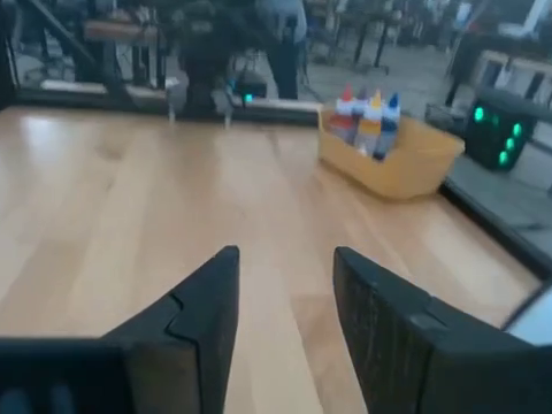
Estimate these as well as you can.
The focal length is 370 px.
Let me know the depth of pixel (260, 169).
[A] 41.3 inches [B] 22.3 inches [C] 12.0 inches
[B]
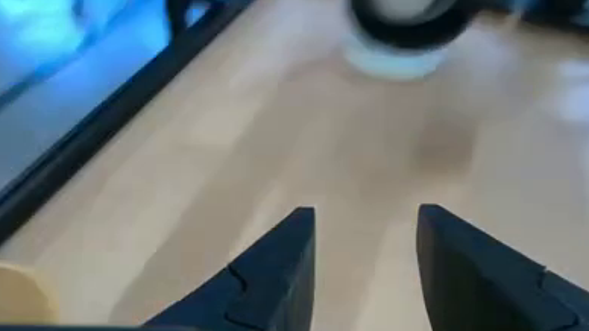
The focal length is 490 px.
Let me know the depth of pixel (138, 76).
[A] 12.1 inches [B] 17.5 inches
[B]
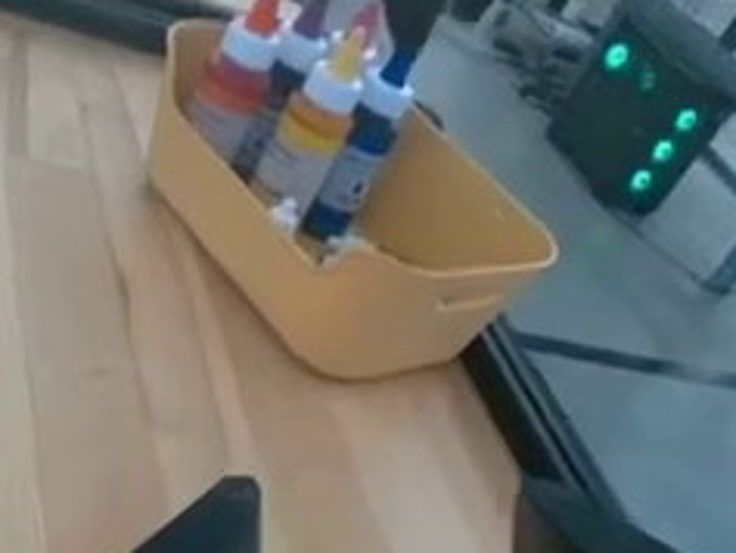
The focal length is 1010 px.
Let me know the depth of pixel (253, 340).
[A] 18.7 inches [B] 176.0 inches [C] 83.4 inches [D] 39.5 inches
[A]
